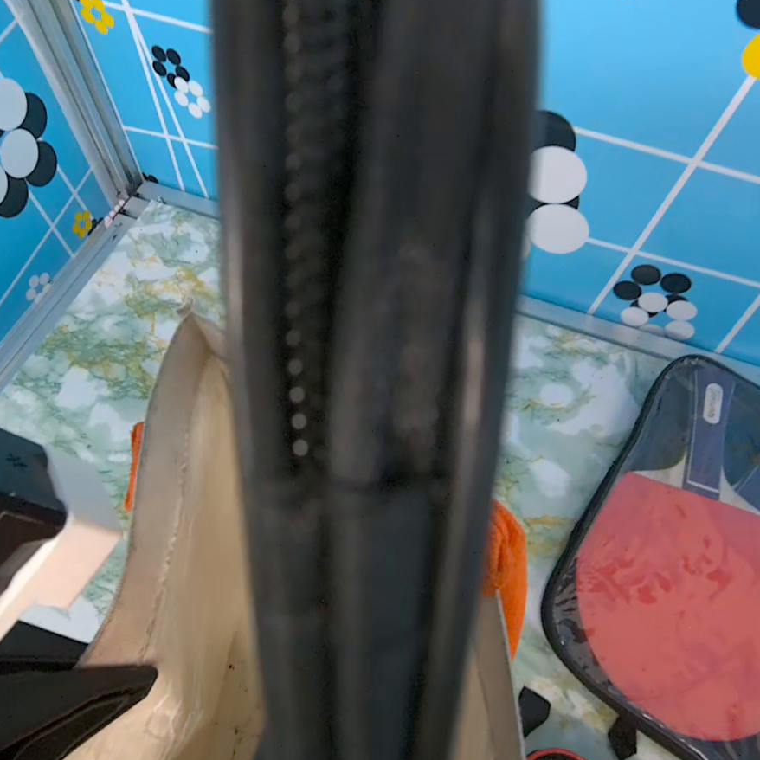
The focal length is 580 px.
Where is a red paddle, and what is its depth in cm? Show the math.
Location: (690, 572)
Endpoints: (685, 735), (707, 369)
Size in the image = √((707 − 685)² + (735 − 369)²) = 367 px
Actual size ≈ 26.3 cm
Distance = focal length × actual size / size in the image = 580 × 26.3 / 367 = 41.6 cm
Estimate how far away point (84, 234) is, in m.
0.714
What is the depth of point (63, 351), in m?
0.581
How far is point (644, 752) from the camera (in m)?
0.394
